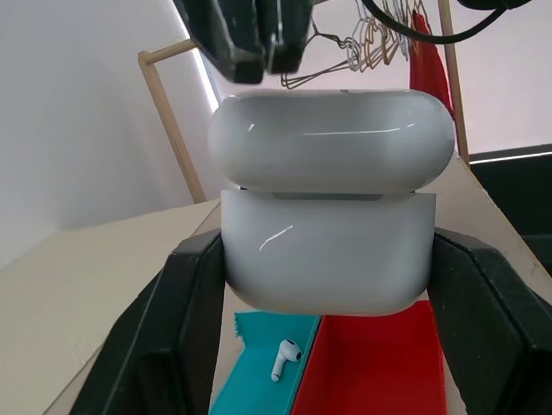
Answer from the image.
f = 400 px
(1) whether the surface at (211, 353) is farther from the viewer than the surface at (269, 352)
Solution: No.
(2) How much more distant than the surface at (182, 329) is the white case at (326, 229) in millimetres? Answer in a sentence.
Solution: From the viewpoint, the white case at (326, 229) is farther than the surface at (182, 329) by approximately 24 millimetres.
(3) How far back from the lens is the surface at (275, 173) in millimetres? Answer in a sentence.
Solution: In camera coordinates, the surface at (275, 173) has a depth of 80 millimetres.
(4) What distance is the surface at (418, 184) from the camera at in millimetres? Answer in a sentence.
Solution: From the lens, the surface at (418, 184) is about 80 millimetres away.
(5) Tell me how far it is between the white case at (326, 229) and the surface at (269, 352). Report lengths in millimetres. Answer in a sentence.
Solution: Measured in 3D, the distance from the white case at (326, 229) to the surface at (269, 352) is 229 millimetres.
(6) the camera and the surface at (407, 107) more than 100 millimetres apart?
Solution: No.
